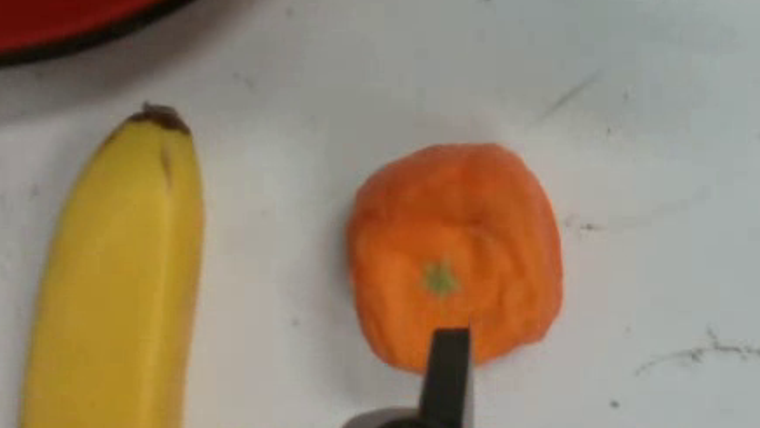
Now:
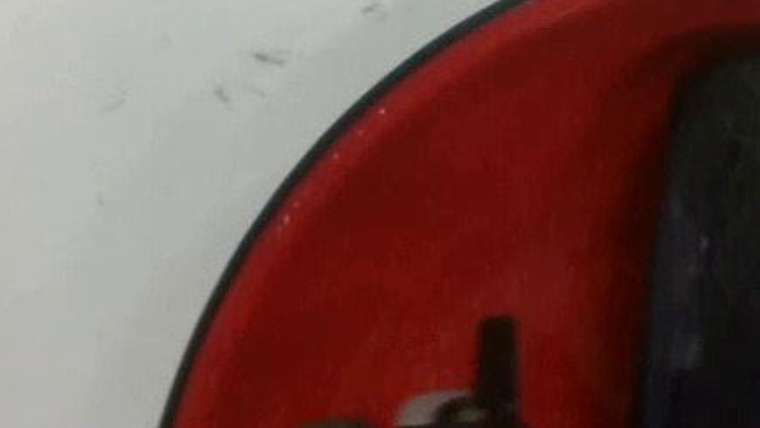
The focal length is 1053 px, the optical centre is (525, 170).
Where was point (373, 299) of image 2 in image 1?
out of view
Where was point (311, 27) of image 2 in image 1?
out of view
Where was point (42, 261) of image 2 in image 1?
out of view
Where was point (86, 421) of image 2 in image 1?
out of view
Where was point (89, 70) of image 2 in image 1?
out of view
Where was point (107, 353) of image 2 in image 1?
out of view
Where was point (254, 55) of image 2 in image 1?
out of view
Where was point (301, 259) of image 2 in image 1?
out of view
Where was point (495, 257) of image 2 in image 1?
out of view
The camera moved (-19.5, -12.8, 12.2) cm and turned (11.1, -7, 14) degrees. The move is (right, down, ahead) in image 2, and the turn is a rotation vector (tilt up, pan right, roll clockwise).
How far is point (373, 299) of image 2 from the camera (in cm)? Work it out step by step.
Match in image 1: out of view, so can't triangulate
Depth by eye ≈ 21.8 cm
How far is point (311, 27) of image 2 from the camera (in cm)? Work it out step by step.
Match in image 1: out of view, so can't triangulate
Depth by eye ≈ 24.1 cm
